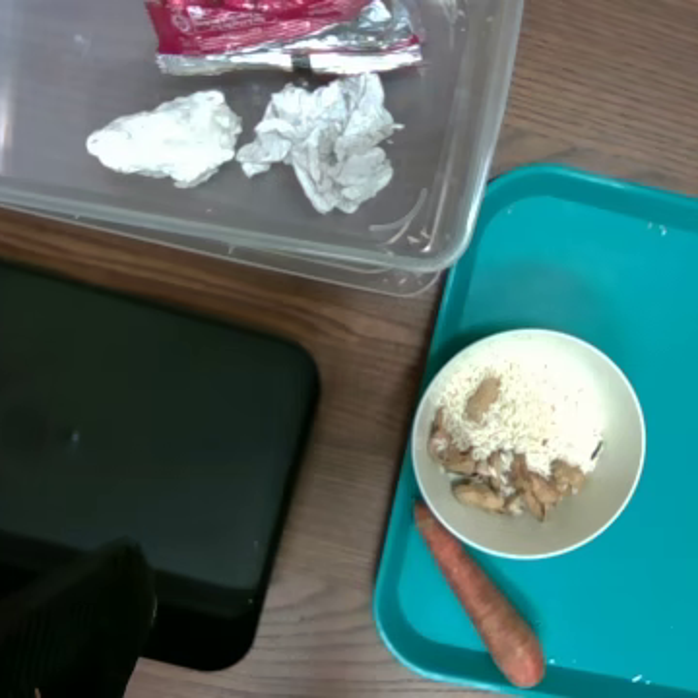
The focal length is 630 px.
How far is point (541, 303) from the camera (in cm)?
36.0
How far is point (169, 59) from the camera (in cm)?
30.0
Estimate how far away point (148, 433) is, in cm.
35.6
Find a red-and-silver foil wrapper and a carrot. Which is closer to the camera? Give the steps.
Red-and-silver foil wrapper: pixel (332, 37), depth ≈ 30.3 cm
Carrot: pixel (508, 638), depth ≈ 35.2 cm
Compare the depths: 30.3 < 35.2
Closer to the camera: red-and-silver foil wrapper
